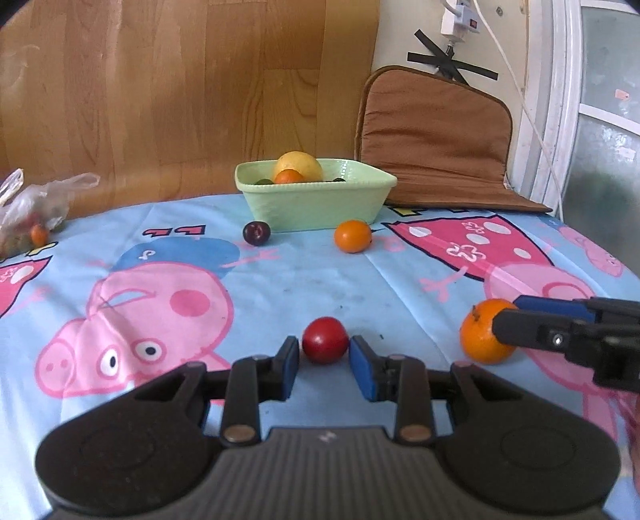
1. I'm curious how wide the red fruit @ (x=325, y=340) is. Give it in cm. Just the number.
2.5
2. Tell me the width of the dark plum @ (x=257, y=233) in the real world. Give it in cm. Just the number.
2.7
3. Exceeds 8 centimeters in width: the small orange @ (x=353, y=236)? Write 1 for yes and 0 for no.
0
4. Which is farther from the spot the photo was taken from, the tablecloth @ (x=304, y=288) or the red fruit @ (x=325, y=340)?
tablecloth
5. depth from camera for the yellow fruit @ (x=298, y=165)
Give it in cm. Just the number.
35.0
